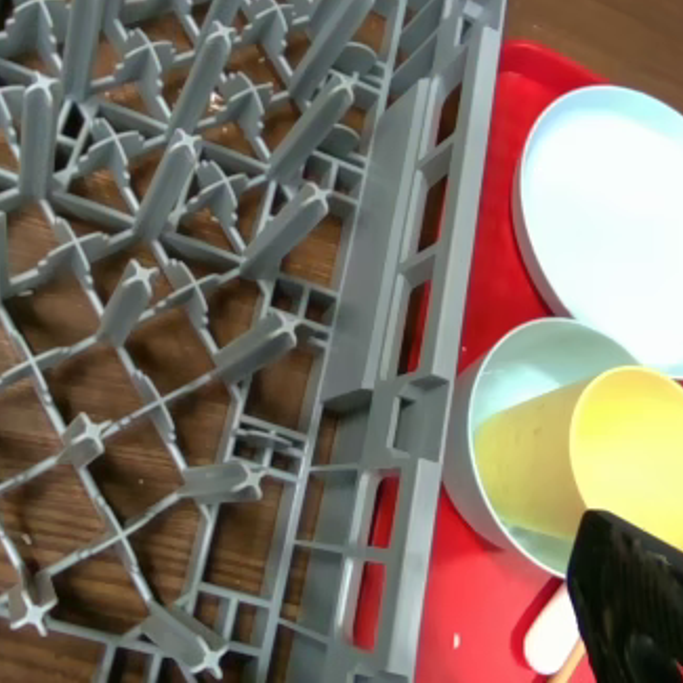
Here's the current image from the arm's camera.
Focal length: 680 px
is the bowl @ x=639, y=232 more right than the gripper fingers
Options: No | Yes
Yes
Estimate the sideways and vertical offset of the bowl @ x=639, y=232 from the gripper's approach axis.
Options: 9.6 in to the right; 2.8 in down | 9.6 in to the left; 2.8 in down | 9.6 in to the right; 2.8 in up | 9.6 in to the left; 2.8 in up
9.6 in to the right; 2.8 in down
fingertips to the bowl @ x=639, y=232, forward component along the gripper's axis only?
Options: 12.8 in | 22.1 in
12.8 in
